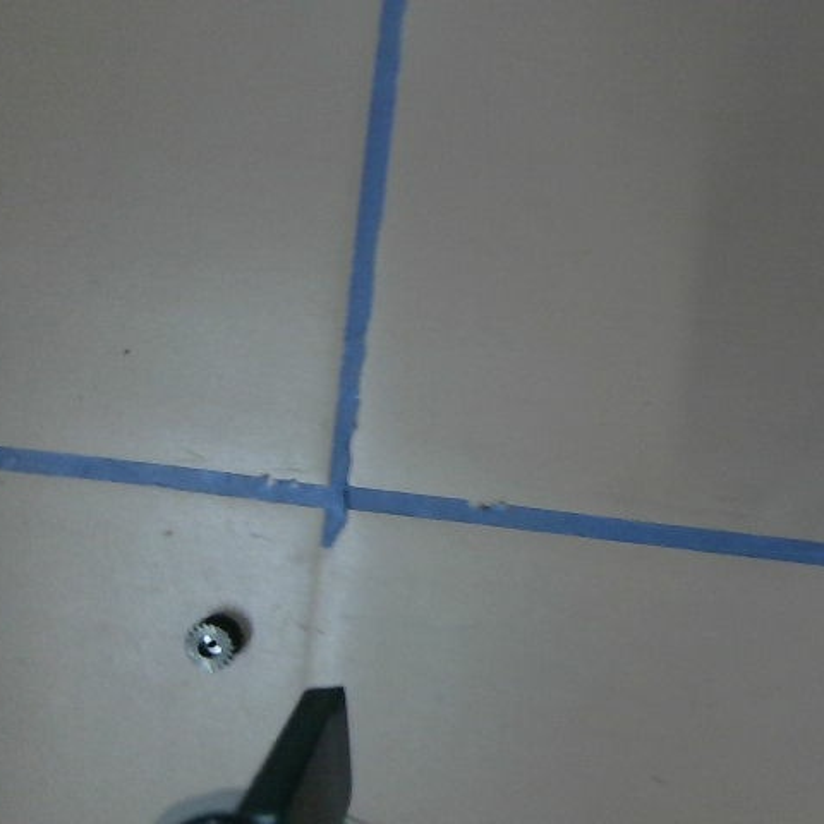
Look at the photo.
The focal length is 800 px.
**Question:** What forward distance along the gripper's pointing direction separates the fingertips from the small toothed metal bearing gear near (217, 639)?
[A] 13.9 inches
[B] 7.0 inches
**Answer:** B

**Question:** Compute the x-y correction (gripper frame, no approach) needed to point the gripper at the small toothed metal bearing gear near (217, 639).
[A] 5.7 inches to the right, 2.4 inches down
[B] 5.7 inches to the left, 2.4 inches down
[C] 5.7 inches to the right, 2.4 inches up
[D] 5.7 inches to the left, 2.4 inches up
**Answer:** B

